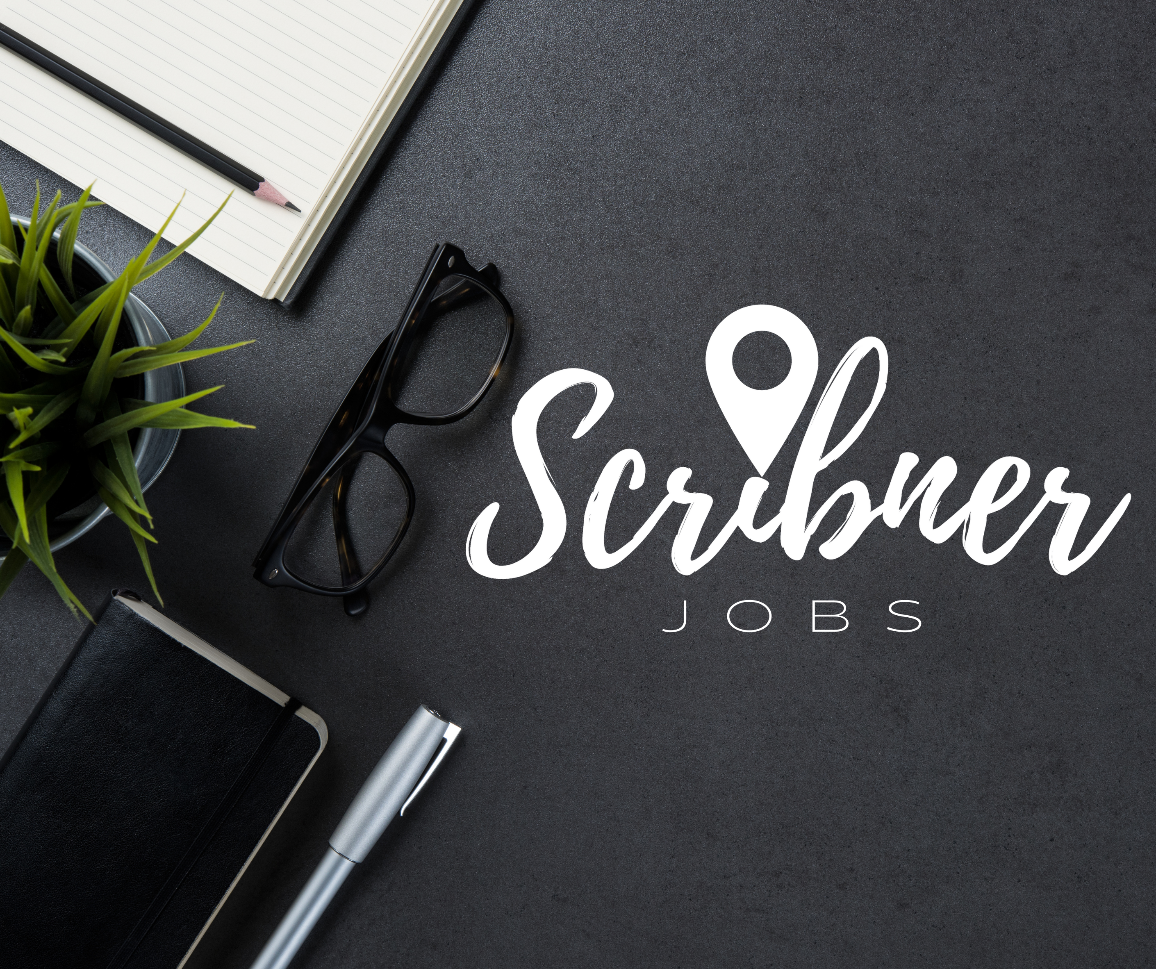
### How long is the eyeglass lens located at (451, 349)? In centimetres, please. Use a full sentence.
Measured end to end, the eyeglass lens located at (451, 349) is approximately 5.3 centimeters.

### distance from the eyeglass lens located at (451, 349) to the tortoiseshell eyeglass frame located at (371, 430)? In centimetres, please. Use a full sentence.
From the eyeglass lens located at (451, 349) to the tortoiseshell eyeglass frame located at (371, 430) it is 4.5 centimeters.

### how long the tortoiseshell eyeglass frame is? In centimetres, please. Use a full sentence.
At full length, the tortoiseshell eyeglass frame measures close to 13.4 centimeters.

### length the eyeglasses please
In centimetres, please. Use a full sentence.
The longest measurement of the eyeglasses is around 14.1 centimeters.

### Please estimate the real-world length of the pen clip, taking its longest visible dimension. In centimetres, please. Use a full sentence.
The longest side of the pen clip is approximately 3.9 centimeters.

